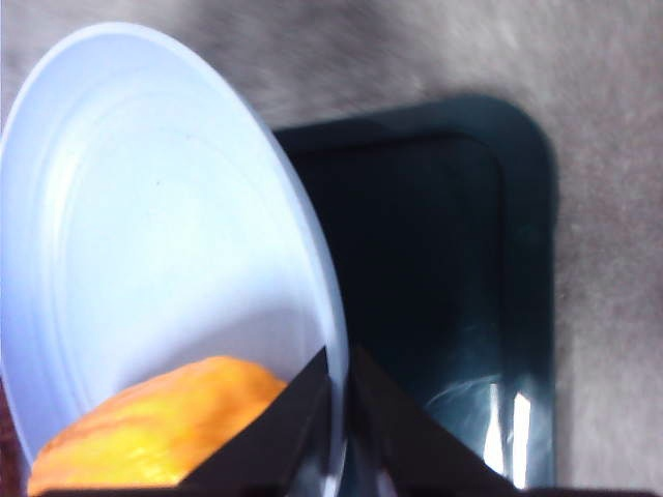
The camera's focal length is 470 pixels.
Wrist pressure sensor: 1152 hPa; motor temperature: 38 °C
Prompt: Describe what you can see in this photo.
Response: A pale, round dish is tilted up close to the camera, with a bright orange and yellow object at its lower edge. Behind it is a dark tray with rounded corners on a mottled grey surface. Dark gripper parts show at the bottom of the view.

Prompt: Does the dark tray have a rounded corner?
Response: Yes, the corner of the tray is rounded.

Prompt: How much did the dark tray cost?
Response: The photo can't show its price.

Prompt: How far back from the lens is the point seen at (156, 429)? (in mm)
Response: 124 millimeters.

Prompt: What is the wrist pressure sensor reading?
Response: The wrist pressure sensor reads 1152 hPa.

